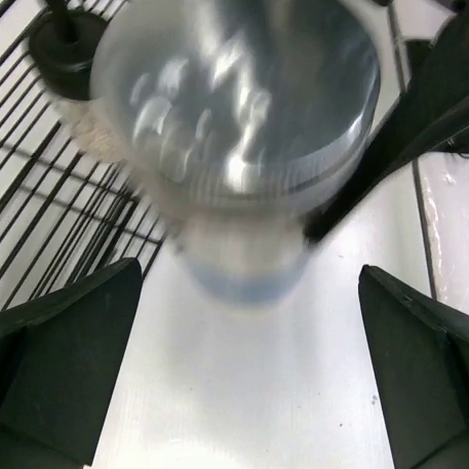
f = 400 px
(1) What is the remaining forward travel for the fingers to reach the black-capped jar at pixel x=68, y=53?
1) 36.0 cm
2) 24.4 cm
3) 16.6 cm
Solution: 3
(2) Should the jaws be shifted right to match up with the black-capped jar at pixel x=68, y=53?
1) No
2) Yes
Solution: 1
